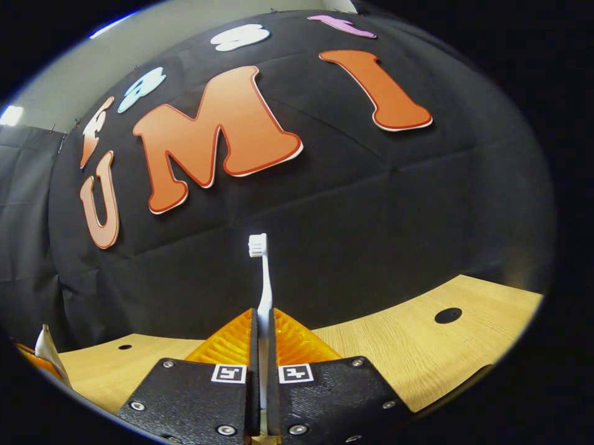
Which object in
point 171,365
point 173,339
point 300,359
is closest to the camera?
point 171,365

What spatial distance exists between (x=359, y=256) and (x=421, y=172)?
0.23 metres

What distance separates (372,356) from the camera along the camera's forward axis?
0.723ft

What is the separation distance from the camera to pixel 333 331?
1.147 feet

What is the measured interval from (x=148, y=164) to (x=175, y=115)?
15.2 centimetres

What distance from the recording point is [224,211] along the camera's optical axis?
1.206 feet

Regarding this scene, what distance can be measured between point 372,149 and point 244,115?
260 mm

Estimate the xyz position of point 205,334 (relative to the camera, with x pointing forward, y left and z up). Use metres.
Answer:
(0.406, 0.226, -0.339)

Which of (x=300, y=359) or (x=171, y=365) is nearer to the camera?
(x=171, y=365)

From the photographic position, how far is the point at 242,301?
38.5 centimetres

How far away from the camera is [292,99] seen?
32.9 centimetres

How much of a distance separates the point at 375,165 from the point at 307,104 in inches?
7.30

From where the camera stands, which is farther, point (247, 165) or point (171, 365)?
point (247, 165)

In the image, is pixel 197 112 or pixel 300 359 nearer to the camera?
pixel 300 359

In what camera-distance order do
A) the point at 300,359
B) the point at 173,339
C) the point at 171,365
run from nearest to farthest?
the point at 171,365 → the point at 300,359 → the point at 173,339

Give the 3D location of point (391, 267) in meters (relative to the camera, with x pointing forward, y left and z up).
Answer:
(0.355, -0.193, -0.098)

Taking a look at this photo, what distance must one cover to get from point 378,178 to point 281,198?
0.608 feet

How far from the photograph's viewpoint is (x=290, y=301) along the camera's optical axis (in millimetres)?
377

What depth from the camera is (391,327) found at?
0.937ft

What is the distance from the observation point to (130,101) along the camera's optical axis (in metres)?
0.37

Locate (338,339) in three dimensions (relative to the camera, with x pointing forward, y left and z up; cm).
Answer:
(31.1, -9.2, -24.8)

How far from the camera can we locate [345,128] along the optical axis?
33.0 centimetres

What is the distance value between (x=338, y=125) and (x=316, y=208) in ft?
0.62
